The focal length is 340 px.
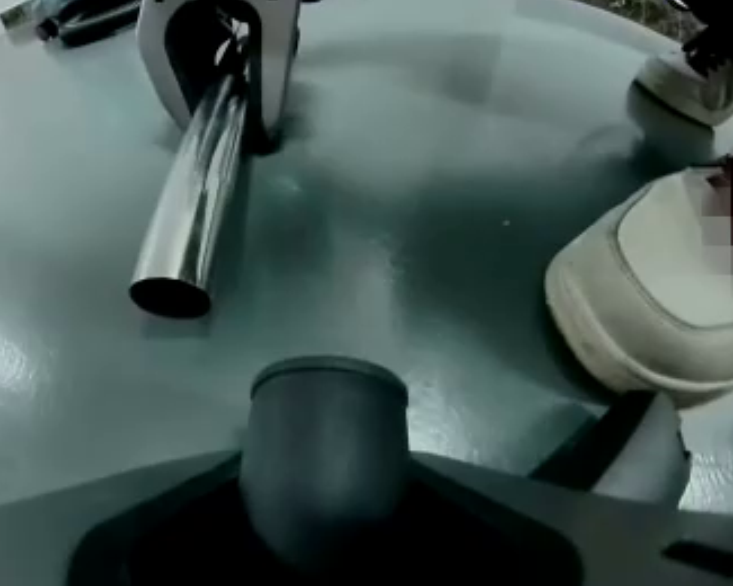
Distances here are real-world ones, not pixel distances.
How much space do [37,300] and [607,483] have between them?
292mm

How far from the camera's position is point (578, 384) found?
0.137 m

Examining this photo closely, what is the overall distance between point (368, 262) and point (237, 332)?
0.229 ft

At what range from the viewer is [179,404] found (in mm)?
121

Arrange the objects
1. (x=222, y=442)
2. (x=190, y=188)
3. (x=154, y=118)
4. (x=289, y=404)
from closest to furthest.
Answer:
(x=289, y=404) < (x=222, y=442) < (x=190, y=188) < (x=154, y=118)

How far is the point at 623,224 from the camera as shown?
12.4 cm

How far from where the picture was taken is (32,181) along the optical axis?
0.193 meters

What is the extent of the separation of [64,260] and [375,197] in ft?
0.621

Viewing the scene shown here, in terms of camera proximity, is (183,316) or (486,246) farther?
(486,246)

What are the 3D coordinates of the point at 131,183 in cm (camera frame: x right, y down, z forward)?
(-15.6, -7.4, 19.0)

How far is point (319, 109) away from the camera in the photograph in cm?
24.1

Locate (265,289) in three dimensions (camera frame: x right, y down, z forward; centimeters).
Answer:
(-4.7, -0.2, 15.3)

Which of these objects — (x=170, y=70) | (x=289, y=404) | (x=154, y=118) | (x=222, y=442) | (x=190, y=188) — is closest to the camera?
(x=289, y=404)

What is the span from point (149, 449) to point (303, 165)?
0.176m

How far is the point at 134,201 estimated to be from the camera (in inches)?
7.11

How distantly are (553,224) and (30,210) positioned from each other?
13.98 inches

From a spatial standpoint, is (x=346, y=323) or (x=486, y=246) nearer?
(x=346, y=323)

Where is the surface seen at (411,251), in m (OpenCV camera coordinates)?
(0.023, -0.021, 0.170)

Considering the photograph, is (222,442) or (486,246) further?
(486,246)

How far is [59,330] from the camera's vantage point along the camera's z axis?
0.132 metres

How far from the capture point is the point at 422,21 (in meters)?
0.379

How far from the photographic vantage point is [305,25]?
14.11 inches
